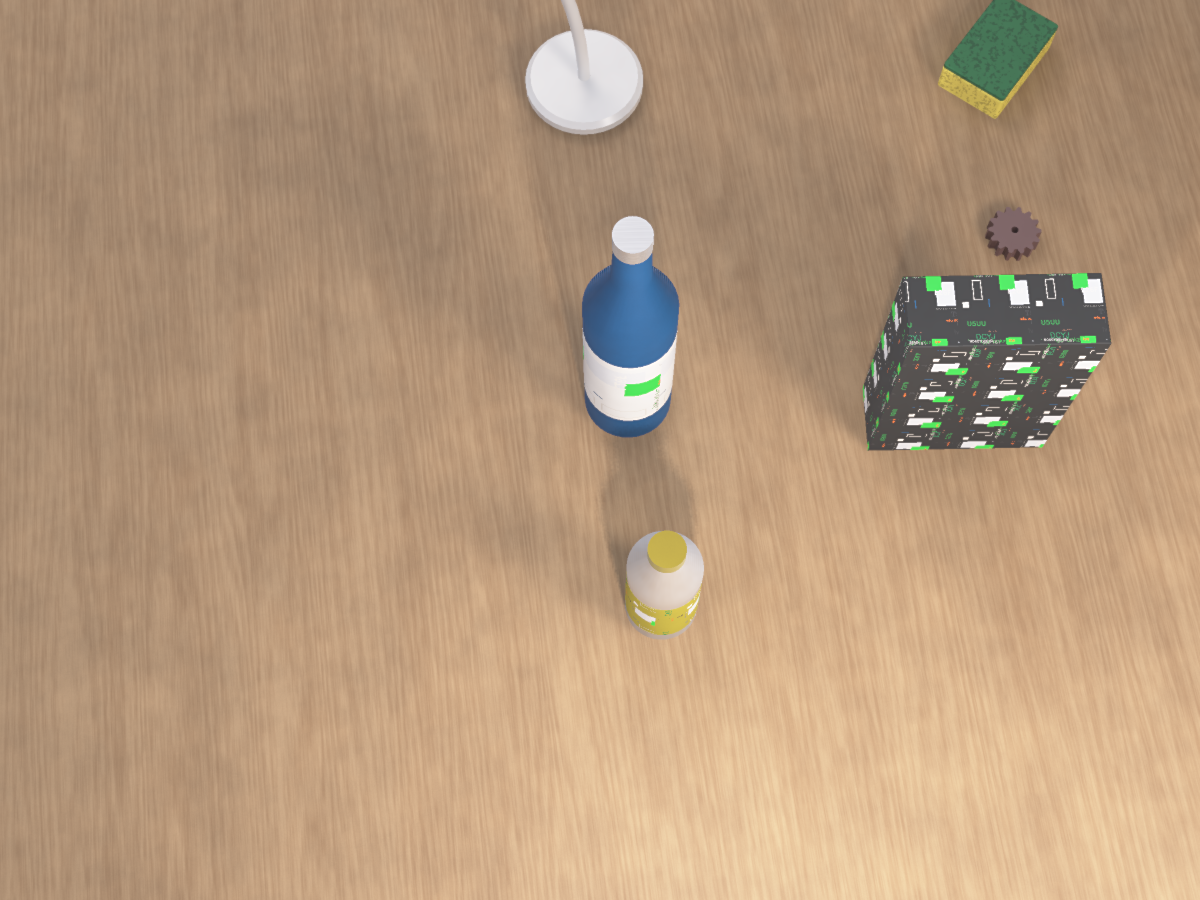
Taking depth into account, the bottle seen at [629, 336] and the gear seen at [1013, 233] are 44 cm apart.
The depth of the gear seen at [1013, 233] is 153 cm.
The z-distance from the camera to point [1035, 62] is 160 cm.
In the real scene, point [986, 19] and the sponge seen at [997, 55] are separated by 4 cm, point to point.
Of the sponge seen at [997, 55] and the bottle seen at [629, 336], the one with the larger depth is the sponge.
